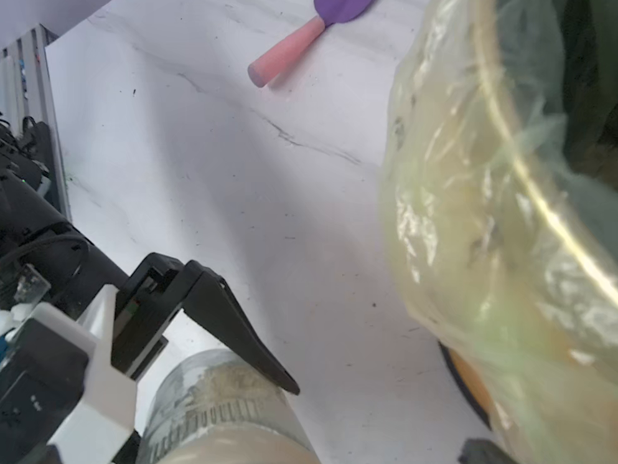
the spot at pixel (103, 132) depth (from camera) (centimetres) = 51.5
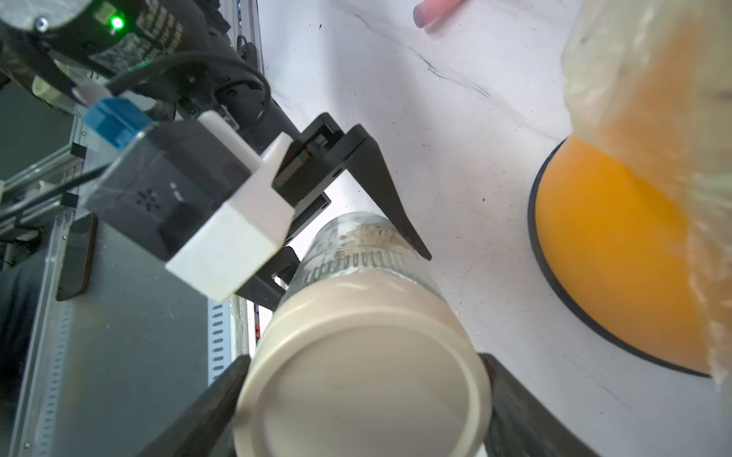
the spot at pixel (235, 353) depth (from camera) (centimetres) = 35.3
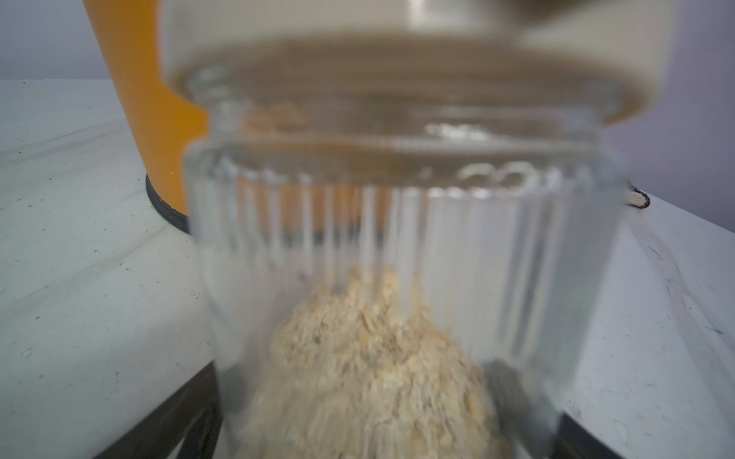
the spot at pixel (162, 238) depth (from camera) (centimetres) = 18.1
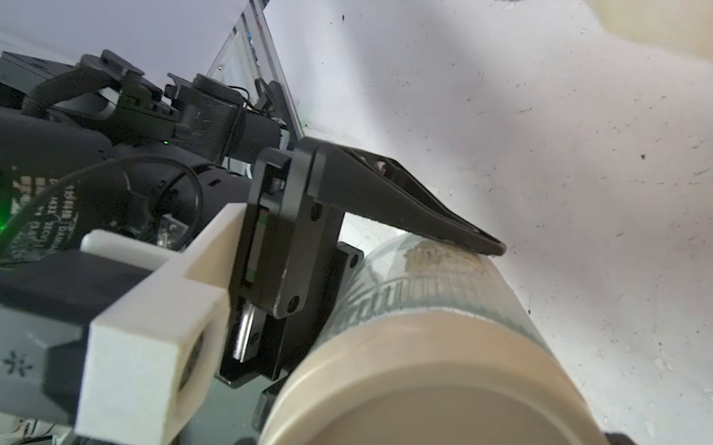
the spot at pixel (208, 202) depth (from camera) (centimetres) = 20.4
